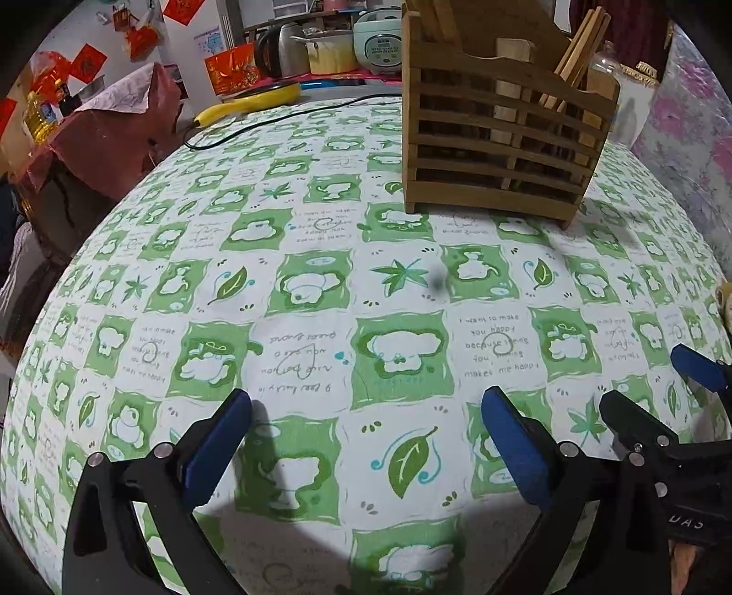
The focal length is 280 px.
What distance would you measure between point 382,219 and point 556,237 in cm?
13.3

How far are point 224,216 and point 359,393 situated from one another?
6.76 inches

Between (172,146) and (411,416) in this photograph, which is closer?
(411,416)

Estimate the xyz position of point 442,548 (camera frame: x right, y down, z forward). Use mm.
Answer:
(28, 90, 76)

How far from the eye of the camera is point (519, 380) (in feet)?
0.377

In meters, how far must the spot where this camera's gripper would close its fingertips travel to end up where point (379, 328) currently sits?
0.028

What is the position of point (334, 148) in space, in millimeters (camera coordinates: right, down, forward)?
(-34, -168, 253)

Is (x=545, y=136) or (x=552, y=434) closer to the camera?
(x=552, y=434)

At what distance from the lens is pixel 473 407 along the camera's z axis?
11.0 centimetres

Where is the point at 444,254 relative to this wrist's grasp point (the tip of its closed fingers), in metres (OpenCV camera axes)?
(0.046, -0.069, 0.031)

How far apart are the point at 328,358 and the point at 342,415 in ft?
0.089

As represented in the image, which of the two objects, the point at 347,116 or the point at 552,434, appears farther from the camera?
the point at 347,116

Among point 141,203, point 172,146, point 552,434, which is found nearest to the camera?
point 552,434

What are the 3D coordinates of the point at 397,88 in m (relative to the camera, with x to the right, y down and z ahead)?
(0.070, -0.521, 0.503)

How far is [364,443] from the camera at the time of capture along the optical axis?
103 millimetres

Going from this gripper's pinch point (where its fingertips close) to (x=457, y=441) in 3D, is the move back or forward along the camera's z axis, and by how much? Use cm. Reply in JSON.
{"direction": "back", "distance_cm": 2.9}

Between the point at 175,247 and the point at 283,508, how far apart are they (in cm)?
19.2

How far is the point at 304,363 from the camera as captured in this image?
12.3cm

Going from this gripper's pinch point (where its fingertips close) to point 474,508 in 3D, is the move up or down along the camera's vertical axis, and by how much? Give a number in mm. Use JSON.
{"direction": "down", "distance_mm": 42}

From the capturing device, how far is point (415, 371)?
0.120 metres

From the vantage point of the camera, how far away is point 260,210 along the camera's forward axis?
19.2 centimetres

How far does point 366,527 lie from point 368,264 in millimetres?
131

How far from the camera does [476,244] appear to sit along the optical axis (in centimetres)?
16.7

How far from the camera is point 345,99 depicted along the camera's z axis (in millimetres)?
412

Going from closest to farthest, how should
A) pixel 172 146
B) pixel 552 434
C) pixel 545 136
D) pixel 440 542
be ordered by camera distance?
pixel 440 542, pixel 552 434, pixel 545 136, pixel 172 146

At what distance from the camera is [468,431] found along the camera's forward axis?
4.09 inches

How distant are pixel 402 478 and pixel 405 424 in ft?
0.073
